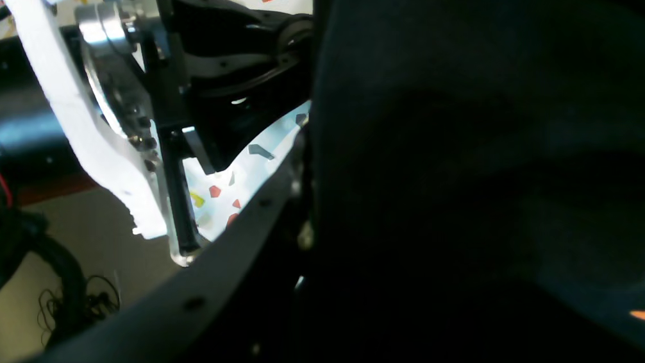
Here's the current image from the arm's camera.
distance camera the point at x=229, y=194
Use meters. 0.249
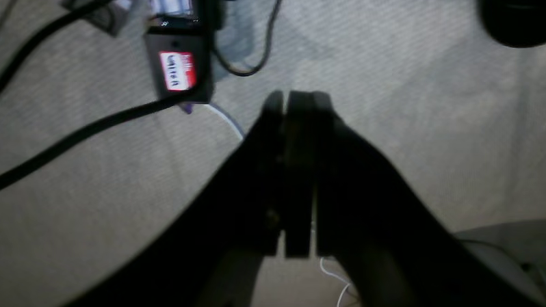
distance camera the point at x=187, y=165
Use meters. 0.837
